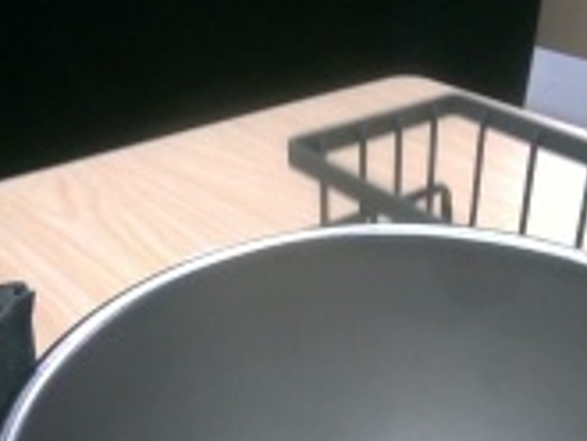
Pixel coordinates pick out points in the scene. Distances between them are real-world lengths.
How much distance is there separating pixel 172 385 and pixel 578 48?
76.76 inches

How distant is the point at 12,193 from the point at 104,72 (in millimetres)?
577

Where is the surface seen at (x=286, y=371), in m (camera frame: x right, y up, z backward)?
(-0.001, -0.024, -0.121)

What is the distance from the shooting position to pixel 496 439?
12.0cm

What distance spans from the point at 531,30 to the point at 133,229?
1.16m

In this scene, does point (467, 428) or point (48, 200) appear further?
point (48, 200)

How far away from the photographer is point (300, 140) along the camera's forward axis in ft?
0.95

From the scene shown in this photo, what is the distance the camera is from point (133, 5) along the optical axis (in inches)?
40.94

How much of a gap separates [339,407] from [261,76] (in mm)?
1144

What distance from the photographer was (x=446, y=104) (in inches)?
13.05

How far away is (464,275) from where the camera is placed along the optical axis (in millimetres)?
119

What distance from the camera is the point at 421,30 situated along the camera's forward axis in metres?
1.48

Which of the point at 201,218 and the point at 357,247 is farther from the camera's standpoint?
the point at 201,218

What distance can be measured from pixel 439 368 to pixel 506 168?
1.359 feet

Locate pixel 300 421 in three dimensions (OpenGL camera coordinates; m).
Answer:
(0.001, -0.033, -0.124)

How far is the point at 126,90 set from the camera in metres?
1.07

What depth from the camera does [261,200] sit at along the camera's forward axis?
0.48 m

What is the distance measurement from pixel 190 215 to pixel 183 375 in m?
0.36

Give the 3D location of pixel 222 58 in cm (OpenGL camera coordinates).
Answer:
(-10.6, 24.1, -117.4)

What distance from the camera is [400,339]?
0.410ft

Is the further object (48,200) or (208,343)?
(48,200)
